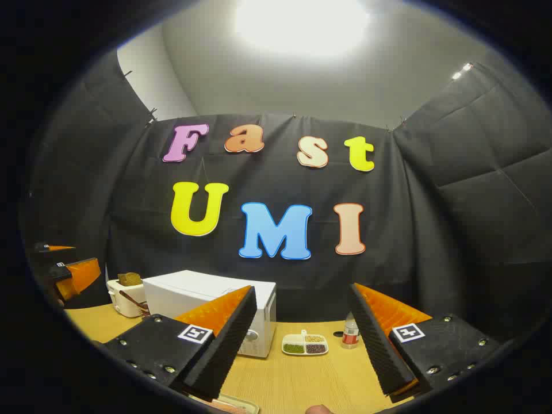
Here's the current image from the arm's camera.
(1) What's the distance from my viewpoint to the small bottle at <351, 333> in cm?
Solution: 41.8
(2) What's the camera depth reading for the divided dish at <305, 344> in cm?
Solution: 46.8
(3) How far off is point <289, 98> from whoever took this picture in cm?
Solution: 212.1
